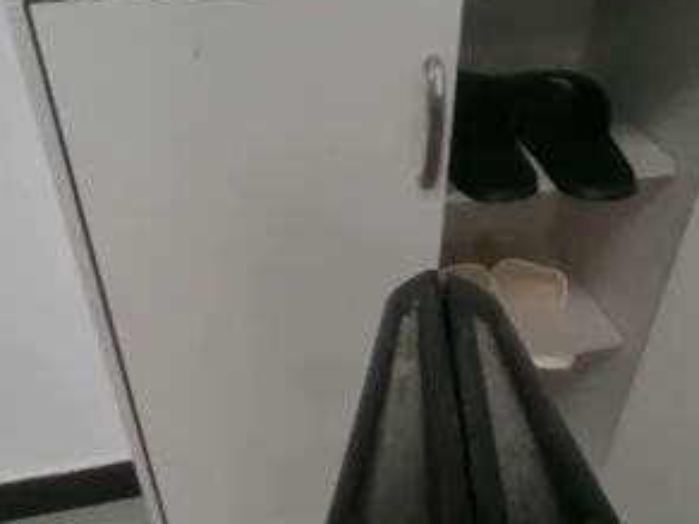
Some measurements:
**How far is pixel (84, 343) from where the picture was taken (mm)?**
It's 933 mm away.

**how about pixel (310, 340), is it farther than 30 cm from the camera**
yes

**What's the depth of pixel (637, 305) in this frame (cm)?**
Its depth is about 80.5 cm.

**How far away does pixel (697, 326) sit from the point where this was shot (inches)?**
Roughly 28.3 in from the viewpoint.

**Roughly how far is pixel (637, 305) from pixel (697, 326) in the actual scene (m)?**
Around 0.090 m, point to point.

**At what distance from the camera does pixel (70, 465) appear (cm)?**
104.8 cm, roughly.

